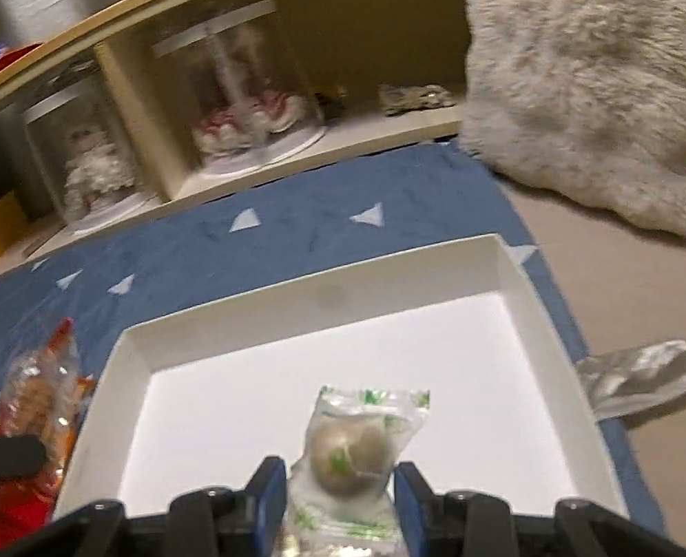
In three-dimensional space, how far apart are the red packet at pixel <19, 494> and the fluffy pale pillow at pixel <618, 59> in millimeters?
about 513 mm

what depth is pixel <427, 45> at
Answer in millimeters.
about 815 mm

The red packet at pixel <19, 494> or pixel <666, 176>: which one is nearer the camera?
the red packet at pixel <19, 494>

